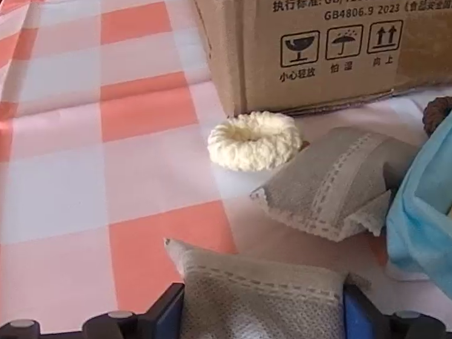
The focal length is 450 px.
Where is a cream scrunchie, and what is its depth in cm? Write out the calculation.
Location: (262, 139)
Edges: (209, 151), (299, 133)
Apparent size = √((299 - 209)² + (151 - 133)²) = 92 px
Actual size ≈ 4.4 cm
Depth = focal length · actual size / apparent size = 450 · 4.4 / 92 = 21.5 cm
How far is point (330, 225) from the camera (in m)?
0.169
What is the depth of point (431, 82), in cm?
25.8
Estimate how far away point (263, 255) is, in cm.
19.1
